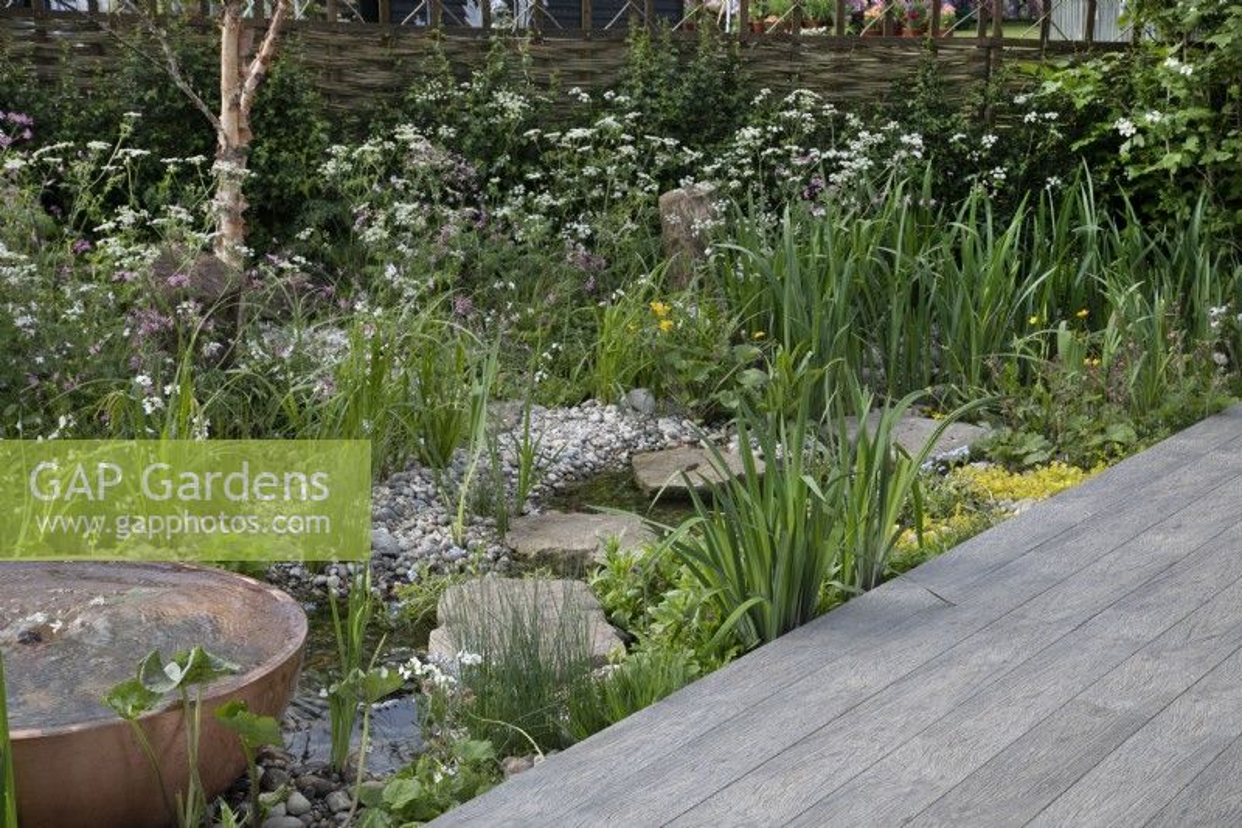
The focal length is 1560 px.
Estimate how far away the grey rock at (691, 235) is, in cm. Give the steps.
Opposite edges: (677, 188), (686, 285)
Physical span ≈ 37.7 cm
Span in the image = √((686 − 677)² + (285 − 188)²) = 97 px
Distance from the camera = focal length × physical span ÷ span in the image = 1560 × 37.7 ÷ 97 = 606.3 cm
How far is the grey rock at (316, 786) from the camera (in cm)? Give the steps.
Opposite edges: (296, 781), (335, 790)
Physical span ≈ 7.2 cm
Span in the image = √((335 − 296)² + (790 − 781)²) = 40 px
Distance from the camera = focal length × physical span ÷ span in the image = 1560 × 7.2 ÷ 40 = 280.8 cm
